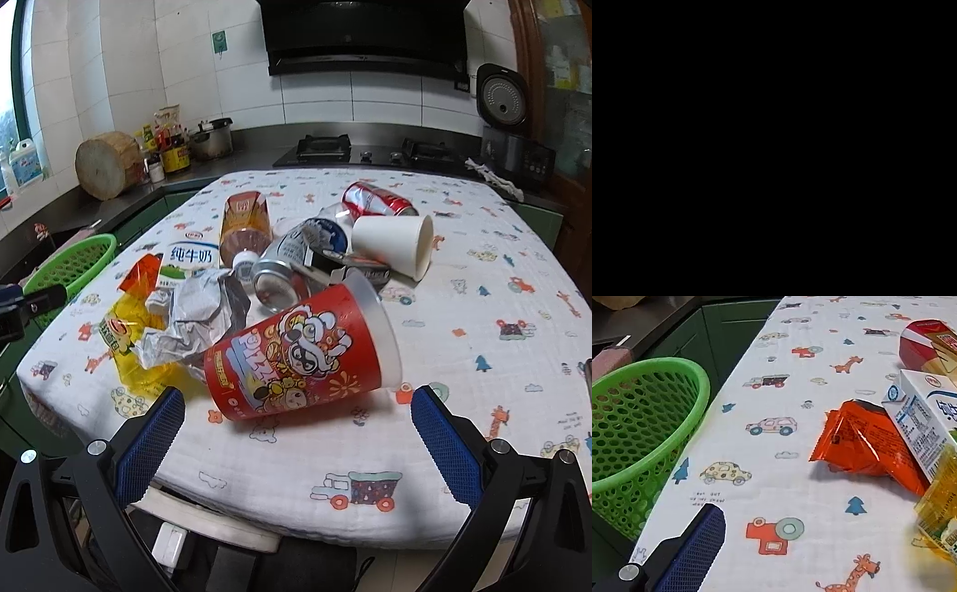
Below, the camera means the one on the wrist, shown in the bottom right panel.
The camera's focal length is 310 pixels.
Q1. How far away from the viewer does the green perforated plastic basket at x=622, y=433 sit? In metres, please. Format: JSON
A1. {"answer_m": 0.509}

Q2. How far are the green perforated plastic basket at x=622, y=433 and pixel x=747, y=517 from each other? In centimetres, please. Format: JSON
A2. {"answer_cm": 37.2}

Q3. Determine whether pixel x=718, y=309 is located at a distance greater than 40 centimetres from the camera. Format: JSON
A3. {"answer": true}

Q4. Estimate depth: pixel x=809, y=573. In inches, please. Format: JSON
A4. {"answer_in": 8.0}

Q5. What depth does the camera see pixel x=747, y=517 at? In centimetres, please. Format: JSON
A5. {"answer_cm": 24.8}

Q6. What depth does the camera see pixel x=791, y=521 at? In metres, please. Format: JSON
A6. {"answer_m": 0.238}

